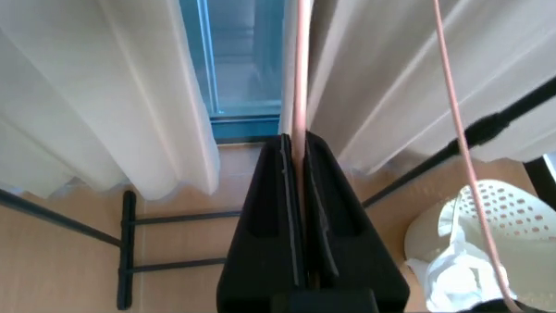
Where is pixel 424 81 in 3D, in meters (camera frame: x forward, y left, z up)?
(0.743, -0.355, 0.184)

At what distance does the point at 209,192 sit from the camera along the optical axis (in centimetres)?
109.4

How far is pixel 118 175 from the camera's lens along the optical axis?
100.3 cm

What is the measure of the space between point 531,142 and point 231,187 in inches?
46.44

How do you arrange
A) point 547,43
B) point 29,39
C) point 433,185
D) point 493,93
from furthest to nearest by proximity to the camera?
point 433,185, point 493,93, point 547,43, point 29,39

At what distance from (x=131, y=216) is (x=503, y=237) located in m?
1.349

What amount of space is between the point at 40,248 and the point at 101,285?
26.1cm

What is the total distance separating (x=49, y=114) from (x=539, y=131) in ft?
4.874

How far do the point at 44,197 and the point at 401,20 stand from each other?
125.4 centimetres

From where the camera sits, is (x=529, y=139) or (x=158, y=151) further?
(x=529, y=139)

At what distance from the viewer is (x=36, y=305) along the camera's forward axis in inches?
37.73

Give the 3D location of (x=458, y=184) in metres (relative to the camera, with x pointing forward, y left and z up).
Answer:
(1.332, -0.787, -0.123)

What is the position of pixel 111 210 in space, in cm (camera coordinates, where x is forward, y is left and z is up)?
(110.8, 61.8, -20.1)

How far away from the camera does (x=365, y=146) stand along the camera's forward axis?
1.081 metres

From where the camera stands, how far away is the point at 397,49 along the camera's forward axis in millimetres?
571

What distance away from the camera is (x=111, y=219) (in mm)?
1096

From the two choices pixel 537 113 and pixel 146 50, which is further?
pixel 537 113

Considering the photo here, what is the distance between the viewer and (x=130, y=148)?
781 mm

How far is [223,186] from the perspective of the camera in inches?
47.07

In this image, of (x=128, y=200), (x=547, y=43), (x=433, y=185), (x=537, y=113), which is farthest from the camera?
(x=433, y=185)

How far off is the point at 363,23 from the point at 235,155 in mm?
818

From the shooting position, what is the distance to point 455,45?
63.2cm
